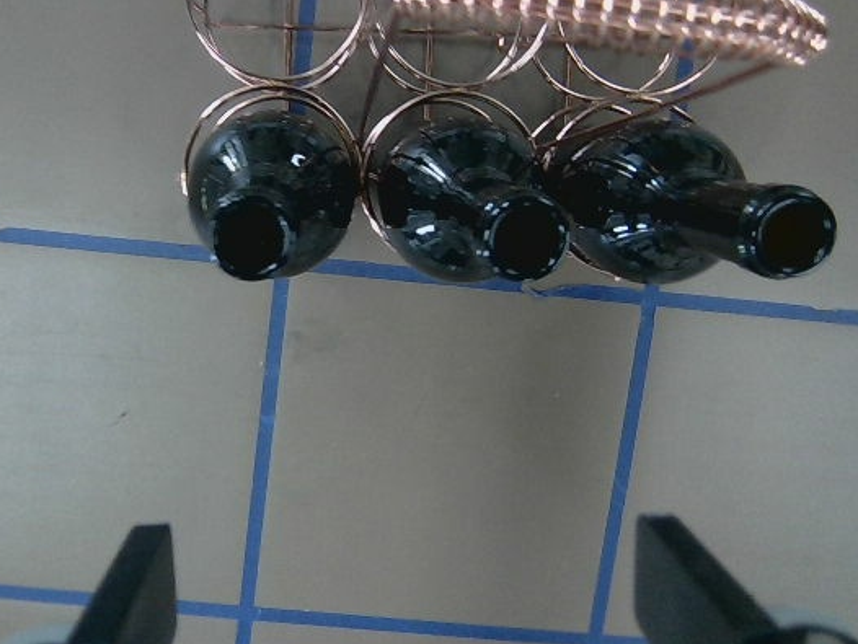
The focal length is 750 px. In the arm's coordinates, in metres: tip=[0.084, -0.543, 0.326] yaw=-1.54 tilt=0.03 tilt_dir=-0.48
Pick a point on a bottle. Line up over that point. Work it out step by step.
Bottle: pixel (659, 201)
Going straight down, the gripper lands at: (355, 316)
Error right in the picture: about 0.115 m
Error up in the picture: about 0.071 m
Picture right, in the arm's axes = (cos(yaw), sin(yaw)) = (cos(-1.54), sin(-1.54)) = (0.031, -1.000)
Picture up, in the arm's axes = (-sin(yaw), cos(yaw)) = (1.000, 0.031)
Move = error right * picture right + error up * picture up = 0.115 * (0.031, -1.000) + 0.071 * (1.000, 0.031) = (0.075, -0.113) m
Target = tip + move = (0.084, -0.543) + (0.075, -0.113) = (0.159, -0.656) m
Distance to move = sqrt(0.075^2 + (-0.113)^2) = 0.136 m
Lined up before moving (within 0.02 m)? 0.136 >= 0.02, so no
